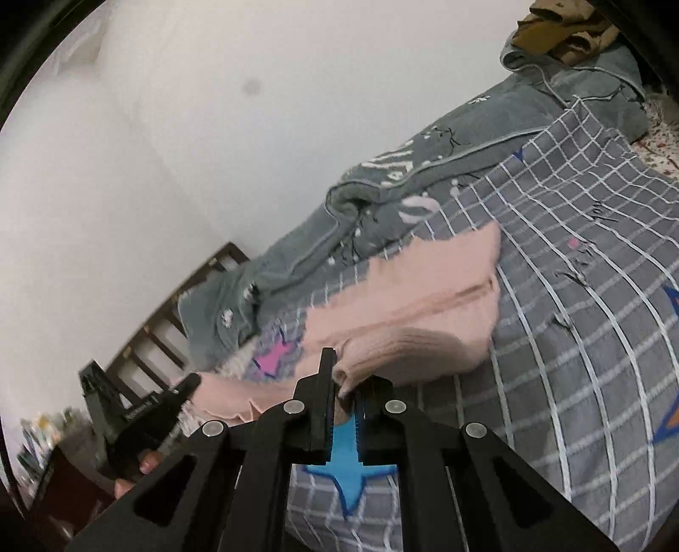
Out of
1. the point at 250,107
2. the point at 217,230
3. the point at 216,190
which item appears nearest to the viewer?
the point at 250,107

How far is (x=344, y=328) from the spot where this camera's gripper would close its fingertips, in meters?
0.314

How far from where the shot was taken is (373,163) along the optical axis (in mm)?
716

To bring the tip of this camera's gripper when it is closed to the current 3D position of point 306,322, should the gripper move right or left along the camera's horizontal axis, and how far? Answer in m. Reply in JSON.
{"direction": "left", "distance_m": 0.084}

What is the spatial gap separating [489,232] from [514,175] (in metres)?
0.172

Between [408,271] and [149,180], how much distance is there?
58.75 inches

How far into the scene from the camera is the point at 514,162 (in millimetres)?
382

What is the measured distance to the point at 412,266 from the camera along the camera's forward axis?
480 millimetres

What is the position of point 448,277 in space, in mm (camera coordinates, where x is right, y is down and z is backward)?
(154, -18, -370)

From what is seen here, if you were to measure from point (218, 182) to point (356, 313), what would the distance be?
1.130 m

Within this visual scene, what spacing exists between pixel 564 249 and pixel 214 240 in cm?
150.3

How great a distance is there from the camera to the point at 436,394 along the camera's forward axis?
0.243 metres

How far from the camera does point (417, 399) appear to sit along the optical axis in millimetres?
256

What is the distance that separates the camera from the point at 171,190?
1.181 meters

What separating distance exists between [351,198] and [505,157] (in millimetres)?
393

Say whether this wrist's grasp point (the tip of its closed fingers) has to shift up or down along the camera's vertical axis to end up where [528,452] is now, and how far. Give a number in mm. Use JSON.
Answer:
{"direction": "down", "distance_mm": 94}

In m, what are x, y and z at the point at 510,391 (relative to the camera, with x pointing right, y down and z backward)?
(0.146, 0.089, -0.185)

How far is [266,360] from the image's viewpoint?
24.36 inches

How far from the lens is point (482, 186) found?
44.3 centimetres

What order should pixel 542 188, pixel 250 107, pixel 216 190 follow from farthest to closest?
pixel 216 190, pixel 250 107, pixel 542 188

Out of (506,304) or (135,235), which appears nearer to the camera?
(506,304)

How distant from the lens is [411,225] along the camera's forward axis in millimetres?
575

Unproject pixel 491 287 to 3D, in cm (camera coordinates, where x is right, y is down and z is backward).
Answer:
(18.3, -0.3, -29.3)

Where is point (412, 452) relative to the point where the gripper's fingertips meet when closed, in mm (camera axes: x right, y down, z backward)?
(17, 8, 69)

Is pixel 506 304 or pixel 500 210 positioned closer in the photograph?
pixel 506 304

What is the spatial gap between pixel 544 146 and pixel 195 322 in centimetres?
119.7

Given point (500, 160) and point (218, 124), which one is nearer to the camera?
point (500, 160)
